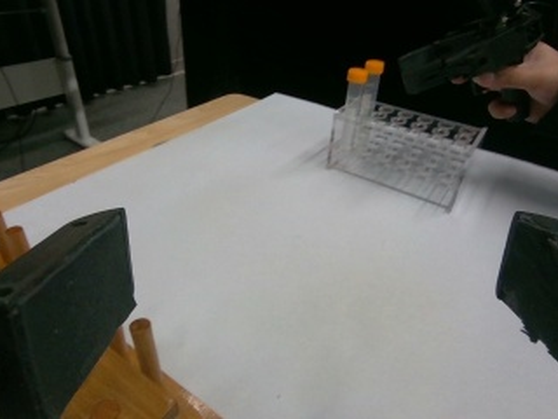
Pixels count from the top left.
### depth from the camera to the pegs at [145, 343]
The pegs at [145, 343] sits about 18.2 cm away.

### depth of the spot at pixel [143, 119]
The spot at pixel [143, 119] sits about 204.0 cm away.

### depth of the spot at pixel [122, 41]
The spot at pixel [122, 41] sits about 221.8 cm away.

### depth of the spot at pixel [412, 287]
The spot at pixel [412, 287] sits about 31.5 cm away.

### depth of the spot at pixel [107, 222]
The spot at pixel [107, 222] sits about 7.8 cm away.

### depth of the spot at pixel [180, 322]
The spot at pixel [180, 322] sits about 27.2 cm away.

